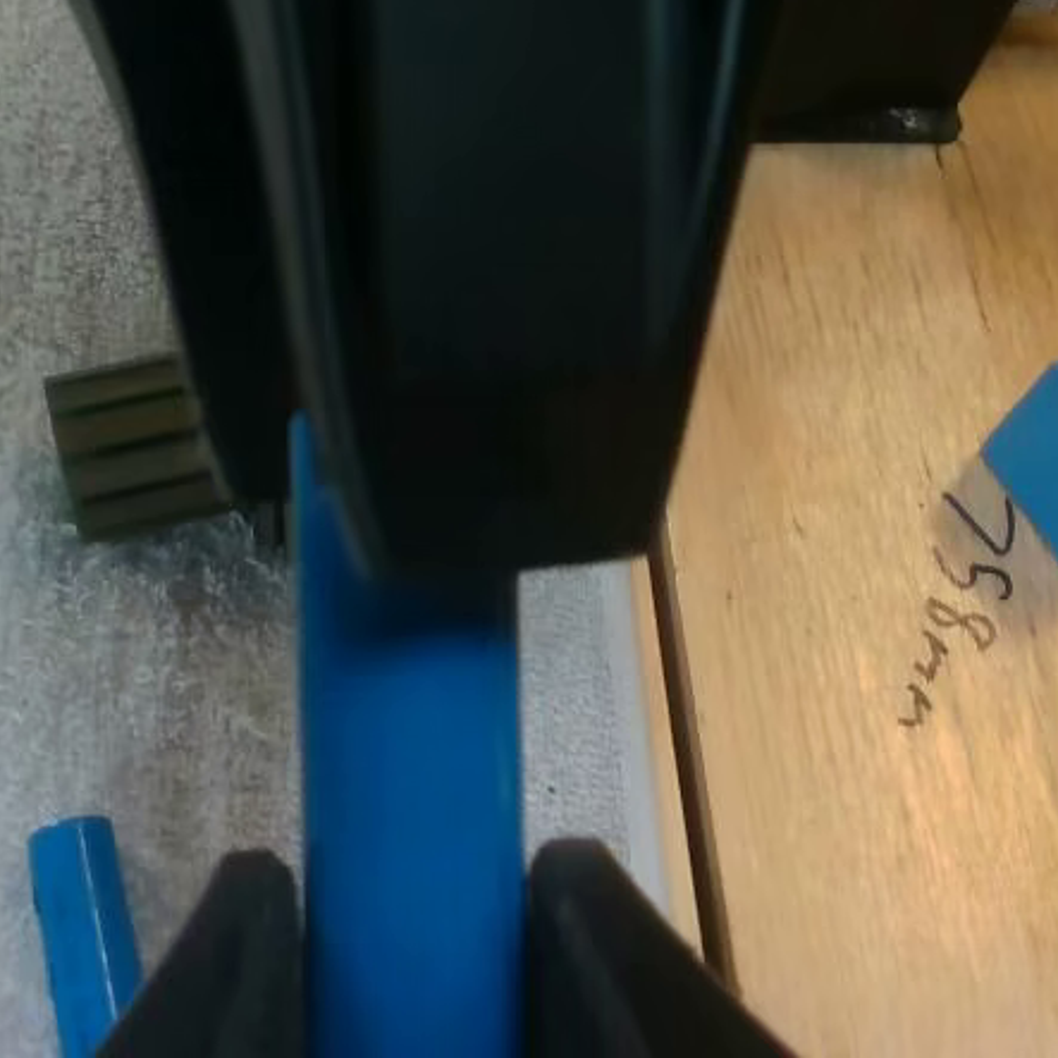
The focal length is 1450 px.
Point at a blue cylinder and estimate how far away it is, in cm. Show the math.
Location: (407, 669)
Edge pixels: (304, 741), (519, 736)
Span in pixels = √((519 − 304)² + (741 − 736)²) = 215 px
Actual span ≈ 1.4 cm
Depth = focal length × actual span ÷ span in pixels = 1450 × 1.4 ÷ 215 = 9.4 cm
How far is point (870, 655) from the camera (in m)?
0.346
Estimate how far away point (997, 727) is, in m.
0.339
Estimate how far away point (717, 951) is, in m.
0.314
